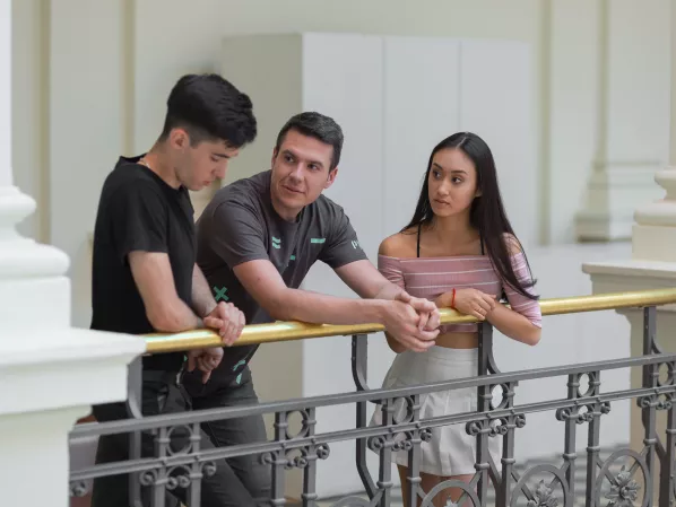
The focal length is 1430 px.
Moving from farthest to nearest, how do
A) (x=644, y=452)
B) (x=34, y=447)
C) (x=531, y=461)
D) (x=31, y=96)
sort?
(x=531, y=461)
(x=31, y=96)
(x=644, y=452)
(x=34, y=447)

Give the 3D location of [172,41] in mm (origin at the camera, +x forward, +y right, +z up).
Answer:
(8422, -972, 1248)

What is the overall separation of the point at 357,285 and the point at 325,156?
0.46 m

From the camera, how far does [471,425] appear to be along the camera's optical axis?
4.25 meters

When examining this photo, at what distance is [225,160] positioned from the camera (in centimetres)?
382

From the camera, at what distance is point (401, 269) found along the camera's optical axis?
462cm

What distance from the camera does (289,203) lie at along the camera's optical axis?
14.1ft

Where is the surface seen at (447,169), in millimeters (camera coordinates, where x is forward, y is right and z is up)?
(4645, 353, 271)

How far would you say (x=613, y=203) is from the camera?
10.4m

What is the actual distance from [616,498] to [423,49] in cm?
434

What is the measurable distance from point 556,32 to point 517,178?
159 cm

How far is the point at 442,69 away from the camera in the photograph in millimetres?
8774

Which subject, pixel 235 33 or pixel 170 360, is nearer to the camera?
pixel 170 360

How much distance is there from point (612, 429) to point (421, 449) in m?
5.80

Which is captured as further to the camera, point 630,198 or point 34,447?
point 630,198

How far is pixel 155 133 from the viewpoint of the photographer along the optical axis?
8344 millimetres

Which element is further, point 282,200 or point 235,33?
point 235,33

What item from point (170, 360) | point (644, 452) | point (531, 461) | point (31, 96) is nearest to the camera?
point (170, 360)

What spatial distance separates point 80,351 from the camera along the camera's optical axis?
10.1ft

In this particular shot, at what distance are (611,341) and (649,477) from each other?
5054 millimetres

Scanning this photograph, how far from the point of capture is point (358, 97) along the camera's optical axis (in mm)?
8352

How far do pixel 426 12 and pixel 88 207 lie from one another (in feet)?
9.19

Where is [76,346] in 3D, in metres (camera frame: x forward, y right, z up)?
(3.06, -0.56, -0.20)
